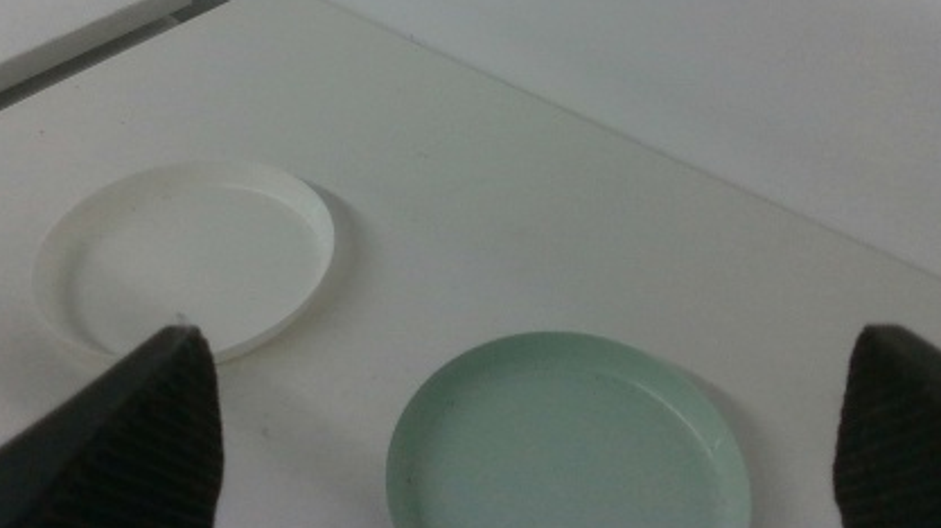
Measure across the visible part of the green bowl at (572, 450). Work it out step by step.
Actual size ≈ 18.4 cm
Opposite edges: (393, 435), (734, 435)
Size in pixels = 734 − 393 = 341 px
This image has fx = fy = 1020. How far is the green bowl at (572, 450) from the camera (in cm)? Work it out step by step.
Depth = focal length × actual size ÷ size in pixels = 1020 × 18.4 ÷ 341 = 55.0 cm
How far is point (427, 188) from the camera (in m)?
0.74
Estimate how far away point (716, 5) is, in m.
0.69
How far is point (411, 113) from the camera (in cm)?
81.4
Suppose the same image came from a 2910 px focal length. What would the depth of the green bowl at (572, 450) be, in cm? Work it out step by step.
Depth = focal length × actual size ÷ size in pixels = 2910 × 18.4 ÷ 341 = 157.0 cm
